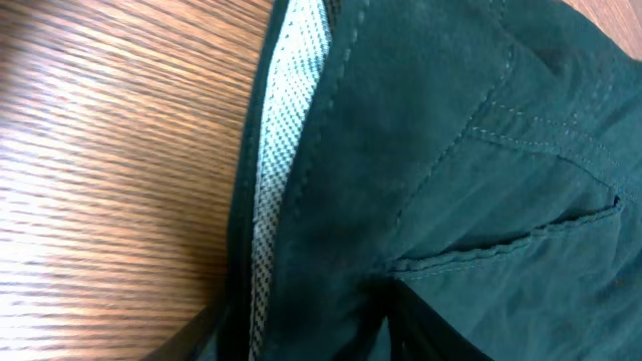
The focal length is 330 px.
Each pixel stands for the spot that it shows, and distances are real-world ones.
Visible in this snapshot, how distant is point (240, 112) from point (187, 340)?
0.062 meters

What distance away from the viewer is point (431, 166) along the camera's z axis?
12.2cm

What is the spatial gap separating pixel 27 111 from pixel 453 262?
5.64 inches

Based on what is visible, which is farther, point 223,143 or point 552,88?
point 552,88

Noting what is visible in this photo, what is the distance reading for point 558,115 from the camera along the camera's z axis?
0.570 feet

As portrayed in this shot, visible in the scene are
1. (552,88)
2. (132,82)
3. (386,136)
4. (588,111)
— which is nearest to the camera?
(132,82)

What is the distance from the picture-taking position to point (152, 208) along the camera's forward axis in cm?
8.8

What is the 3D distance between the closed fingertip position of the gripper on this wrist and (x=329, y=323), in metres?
0.009

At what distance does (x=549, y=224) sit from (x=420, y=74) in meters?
0.130

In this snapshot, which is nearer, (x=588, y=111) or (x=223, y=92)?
(x=223, y=92)

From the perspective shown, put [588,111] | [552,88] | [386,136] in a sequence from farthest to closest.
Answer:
[588,111], [552,88], [386,136]

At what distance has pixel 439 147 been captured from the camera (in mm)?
124

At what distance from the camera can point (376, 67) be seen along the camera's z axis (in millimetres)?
103

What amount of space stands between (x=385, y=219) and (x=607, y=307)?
0.821 feet

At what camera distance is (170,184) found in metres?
0.089

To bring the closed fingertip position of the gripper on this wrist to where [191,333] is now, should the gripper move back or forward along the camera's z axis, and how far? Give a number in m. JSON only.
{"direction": "back", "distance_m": 0.032}

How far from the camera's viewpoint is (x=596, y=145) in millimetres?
205

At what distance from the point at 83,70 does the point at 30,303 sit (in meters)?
0.056

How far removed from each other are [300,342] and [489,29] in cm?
13.8

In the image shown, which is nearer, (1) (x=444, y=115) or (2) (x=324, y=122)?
(2) (x=324, y=122)

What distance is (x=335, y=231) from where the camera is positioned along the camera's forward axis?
0.098m

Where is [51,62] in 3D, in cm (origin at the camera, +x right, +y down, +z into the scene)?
(-6.1, -2.7, 7.3)

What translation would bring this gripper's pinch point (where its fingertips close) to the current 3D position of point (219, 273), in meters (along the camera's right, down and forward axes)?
(-0.030, -0.006, 0.003)

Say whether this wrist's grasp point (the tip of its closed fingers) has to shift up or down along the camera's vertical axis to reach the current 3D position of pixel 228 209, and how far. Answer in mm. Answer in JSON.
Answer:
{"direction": "up", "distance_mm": 25}

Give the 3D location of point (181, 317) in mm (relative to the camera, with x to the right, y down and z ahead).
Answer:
(-41, 39, 94)

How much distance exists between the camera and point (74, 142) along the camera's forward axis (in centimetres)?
7.7

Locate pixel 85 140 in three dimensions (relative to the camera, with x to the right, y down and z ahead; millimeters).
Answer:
(-57, -10, 78)
